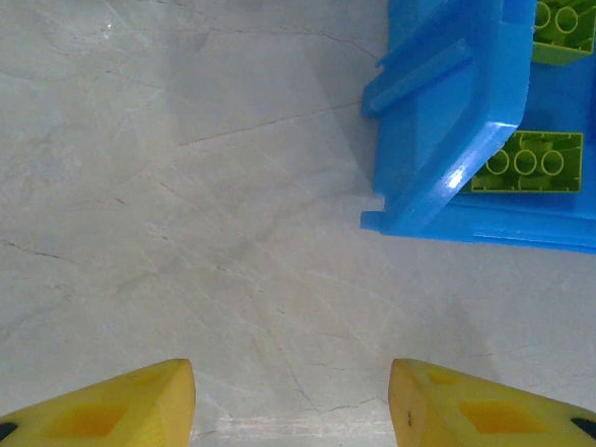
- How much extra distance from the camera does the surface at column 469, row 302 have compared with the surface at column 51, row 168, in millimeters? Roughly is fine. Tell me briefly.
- 45 mm.
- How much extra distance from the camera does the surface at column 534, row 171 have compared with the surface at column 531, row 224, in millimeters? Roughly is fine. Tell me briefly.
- 35 mm.
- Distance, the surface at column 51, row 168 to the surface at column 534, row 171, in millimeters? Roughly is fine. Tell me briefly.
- It comes to 243 mm.
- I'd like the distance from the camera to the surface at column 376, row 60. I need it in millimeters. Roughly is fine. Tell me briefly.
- Maybe 215 mm.
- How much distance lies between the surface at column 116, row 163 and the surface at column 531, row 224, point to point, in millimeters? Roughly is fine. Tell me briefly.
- Close to 193 mm.
